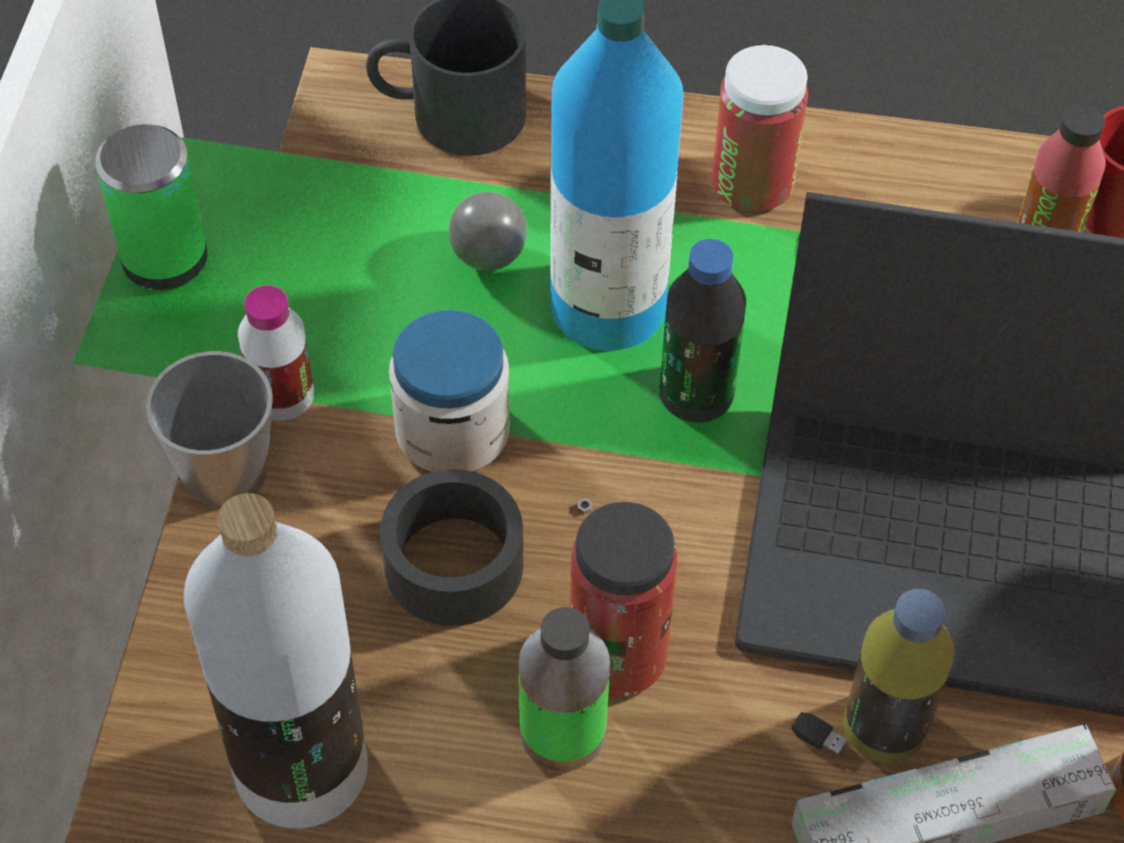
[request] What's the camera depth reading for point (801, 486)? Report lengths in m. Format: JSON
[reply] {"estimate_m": 1.49}
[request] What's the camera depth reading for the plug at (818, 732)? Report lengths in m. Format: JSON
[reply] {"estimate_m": 1.38}
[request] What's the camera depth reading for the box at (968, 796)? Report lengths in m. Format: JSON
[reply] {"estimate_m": 1.33}
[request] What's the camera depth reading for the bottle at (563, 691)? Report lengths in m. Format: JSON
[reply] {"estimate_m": 1.29}
